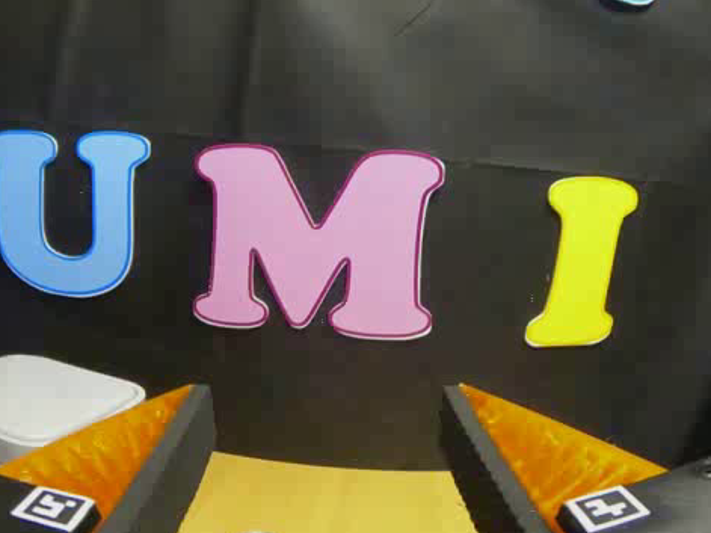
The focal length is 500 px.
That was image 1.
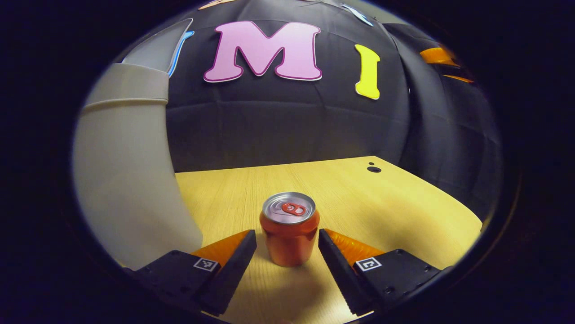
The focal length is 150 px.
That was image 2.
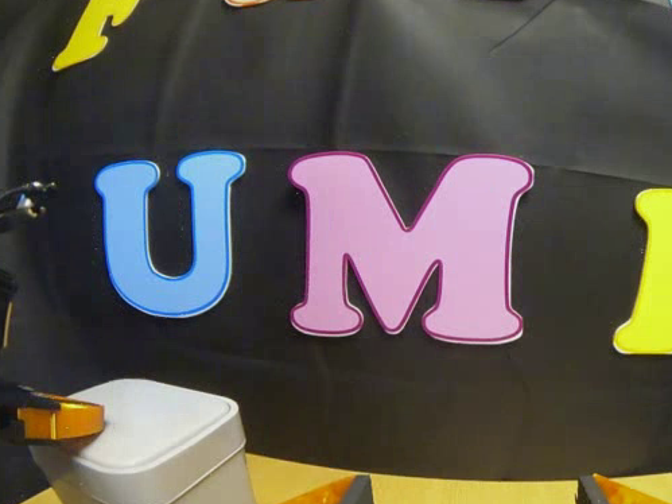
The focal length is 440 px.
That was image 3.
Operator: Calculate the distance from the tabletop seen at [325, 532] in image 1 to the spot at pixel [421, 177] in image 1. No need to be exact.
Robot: approx. 63 cm
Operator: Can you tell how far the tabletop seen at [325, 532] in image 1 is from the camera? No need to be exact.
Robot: approx. 65 cm
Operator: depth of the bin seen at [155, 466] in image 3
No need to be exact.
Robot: approx. 30 cm
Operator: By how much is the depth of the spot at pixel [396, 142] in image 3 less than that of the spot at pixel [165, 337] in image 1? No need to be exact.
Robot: 12 cm
